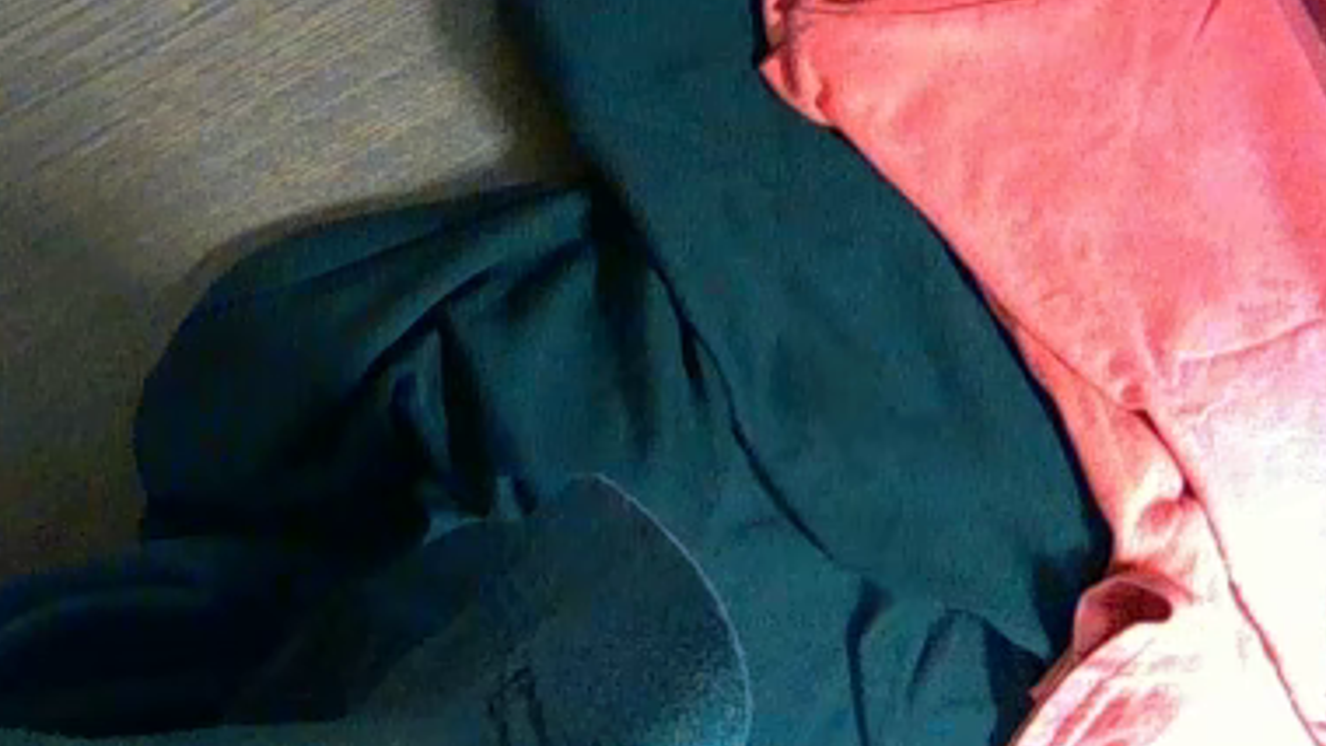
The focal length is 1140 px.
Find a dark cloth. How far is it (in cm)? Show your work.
Position in the image: (697, 330)
Edge pixels: (428, 209), (1100, 570)
Size in pixels = √((1100 - 428)² + (570 - 209)²) = 763 px
Real size ≈ 22.2 cm
Distance = focal length × real size / size in pixels = 1140 × 22.2 / 763 = 33.2 cm
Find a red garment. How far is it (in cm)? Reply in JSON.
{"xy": [1075, 33], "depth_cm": 31.5}
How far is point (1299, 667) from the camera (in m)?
0.379
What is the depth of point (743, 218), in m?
0.302
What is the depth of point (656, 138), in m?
0.293
